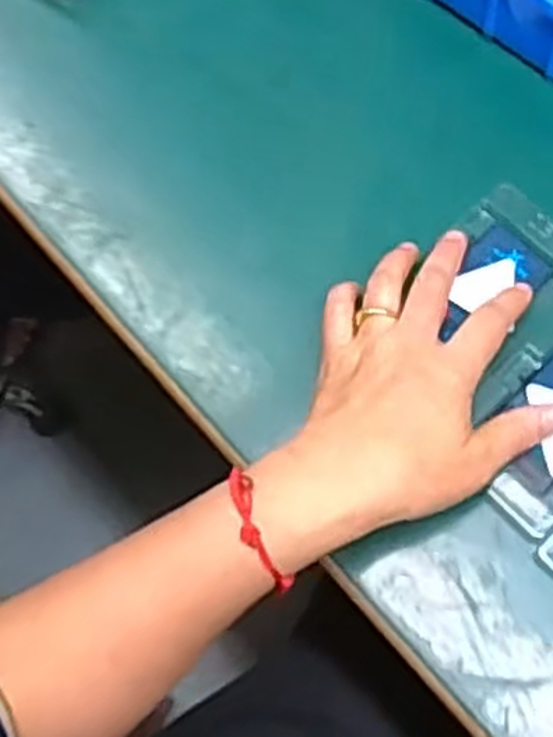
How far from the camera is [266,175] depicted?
2.233 ft

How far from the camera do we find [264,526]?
1.386 feet

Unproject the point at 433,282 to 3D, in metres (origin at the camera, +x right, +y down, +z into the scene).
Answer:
(0.079, -0.043, 0.476)

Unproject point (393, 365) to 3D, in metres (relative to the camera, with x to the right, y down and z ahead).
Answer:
(0.056, -0.002, 0.457)

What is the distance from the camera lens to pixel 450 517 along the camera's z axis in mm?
473

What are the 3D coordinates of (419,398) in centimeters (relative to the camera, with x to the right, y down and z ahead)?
(6.6, 1.3, 44.5)

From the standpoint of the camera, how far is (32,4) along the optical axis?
2.006 feet

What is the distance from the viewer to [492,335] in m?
0.465

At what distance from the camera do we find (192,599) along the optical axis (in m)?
0.424

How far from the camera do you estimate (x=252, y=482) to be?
43.3 cm

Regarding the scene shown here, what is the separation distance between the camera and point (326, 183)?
0.682 m

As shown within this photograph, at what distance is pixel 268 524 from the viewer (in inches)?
16.65
